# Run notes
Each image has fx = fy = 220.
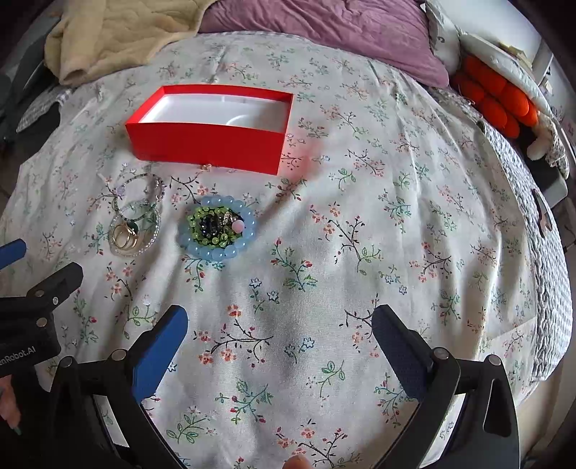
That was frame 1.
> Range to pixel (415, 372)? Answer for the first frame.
Its depth is about 60 millimeters.
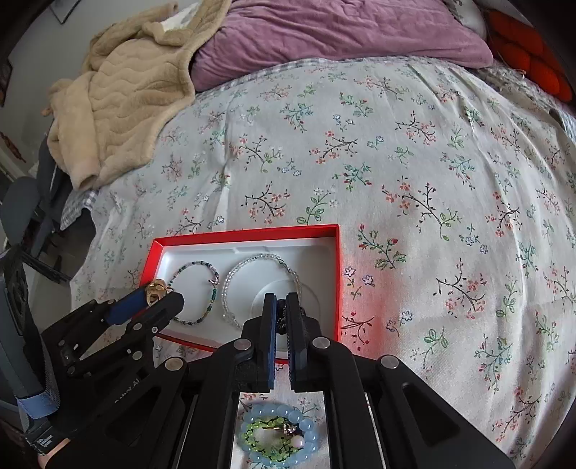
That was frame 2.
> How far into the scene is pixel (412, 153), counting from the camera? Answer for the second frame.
Pixel (412, 153) sits about 205 millimeters away.
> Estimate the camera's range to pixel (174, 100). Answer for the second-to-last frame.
Looks like 223 millimeters.
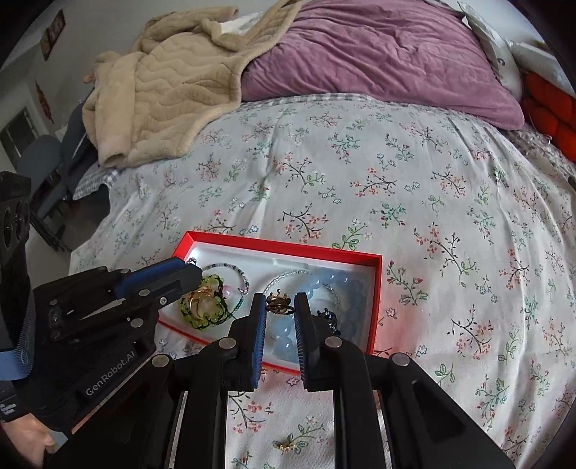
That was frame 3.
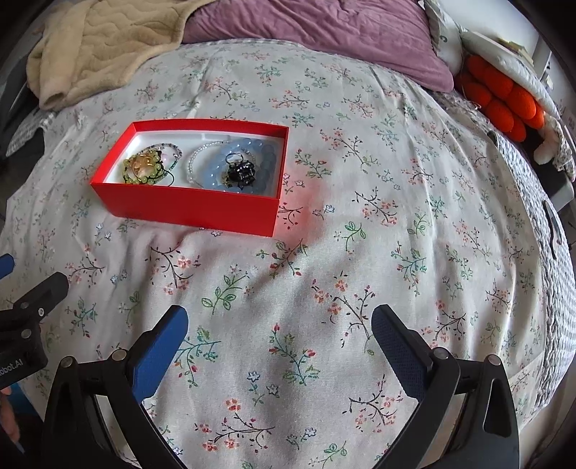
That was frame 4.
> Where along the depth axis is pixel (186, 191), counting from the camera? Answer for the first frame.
Maybe 209 millimeters.
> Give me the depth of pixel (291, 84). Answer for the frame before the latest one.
The depth is 451 millimeters.
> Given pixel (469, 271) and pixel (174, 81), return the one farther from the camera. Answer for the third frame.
Pixel (174, 81), I'd say.
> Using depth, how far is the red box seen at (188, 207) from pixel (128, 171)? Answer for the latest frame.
Approximately 80 millimeters.
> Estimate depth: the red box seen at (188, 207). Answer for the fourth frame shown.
168 millimeters from the camera.
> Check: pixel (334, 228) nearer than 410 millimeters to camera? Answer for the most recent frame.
yep
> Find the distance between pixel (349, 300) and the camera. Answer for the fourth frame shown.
It's roughly 174 millimeters from the lens.
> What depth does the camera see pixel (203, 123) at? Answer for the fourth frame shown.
Roughly 192 millimeters from the viewpoint.
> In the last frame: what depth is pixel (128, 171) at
It's roughly 165 millimeters from the lens.
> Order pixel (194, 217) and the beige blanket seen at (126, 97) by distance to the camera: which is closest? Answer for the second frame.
Pretty sure it's pixel (194, 217).
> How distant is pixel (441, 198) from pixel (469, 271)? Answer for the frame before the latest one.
Straight line: 102 millimeters.
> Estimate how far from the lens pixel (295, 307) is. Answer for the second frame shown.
It's about 104 millimeters away.
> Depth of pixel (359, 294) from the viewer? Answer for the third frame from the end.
Somewhere near 175 millimeters.
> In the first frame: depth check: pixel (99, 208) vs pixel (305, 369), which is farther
pixel (99, 208)
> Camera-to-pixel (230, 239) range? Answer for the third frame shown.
It's about 194 millimeters away.
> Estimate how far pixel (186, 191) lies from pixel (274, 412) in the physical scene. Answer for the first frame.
About 218 millimeters, straight-line.
